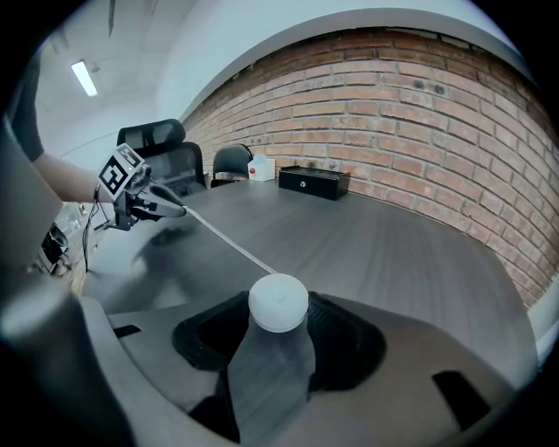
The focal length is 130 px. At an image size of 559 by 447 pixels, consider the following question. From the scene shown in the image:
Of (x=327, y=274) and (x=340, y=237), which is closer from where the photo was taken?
(x=327, y=274)

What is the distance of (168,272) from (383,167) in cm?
65.1

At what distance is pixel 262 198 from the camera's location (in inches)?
17.01

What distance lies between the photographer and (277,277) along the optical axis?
109mm

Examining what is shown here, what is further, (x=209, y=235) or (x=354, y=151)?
(x=354, y=151)

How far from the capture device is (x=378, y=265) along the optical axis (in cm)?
17.4

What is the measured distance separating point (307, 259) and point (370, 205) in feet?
1.107

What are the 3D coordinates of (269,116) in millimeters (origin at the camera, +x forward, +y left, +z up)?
(578, 55, 570)

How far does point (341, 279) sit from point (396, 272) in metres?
0.097

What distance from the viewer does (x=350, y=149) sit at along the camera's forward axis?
42.7 centimetres

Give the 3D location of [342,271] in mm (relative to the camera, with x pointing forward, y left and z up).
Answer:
(173, -90, -67)

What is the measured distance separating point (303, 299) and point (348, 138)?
55.5 centimetres

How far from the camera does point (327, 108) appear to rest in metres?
0.405

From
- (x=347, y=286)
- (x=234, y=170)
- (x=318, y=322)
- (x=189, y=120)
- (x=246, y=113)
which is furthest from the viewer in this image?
(x=189, y=120)

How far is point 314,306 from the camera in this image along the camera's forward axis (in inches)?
3.35

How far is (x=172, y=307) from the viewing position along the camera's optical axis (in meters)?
0.120

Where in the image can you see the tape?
[231, 243]

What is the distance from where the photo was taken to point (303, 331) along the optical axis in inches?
4.31
